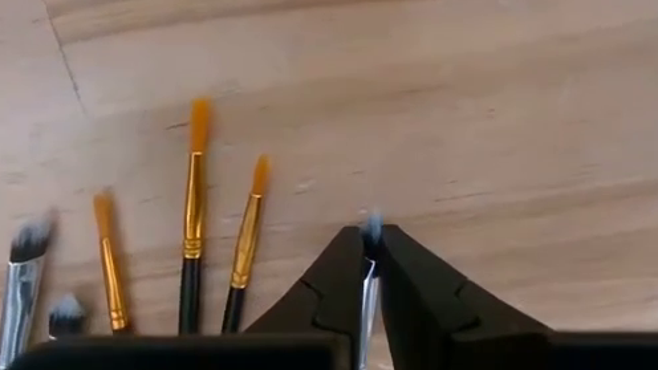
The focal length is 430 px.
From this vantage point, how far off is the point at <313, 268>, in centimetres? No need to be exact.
8 centimetres or so.

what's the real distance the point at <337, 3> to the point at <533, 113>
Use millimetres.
approx 50 millimetres

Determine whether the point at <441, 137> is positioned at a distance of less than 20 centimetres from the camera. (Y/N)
Y

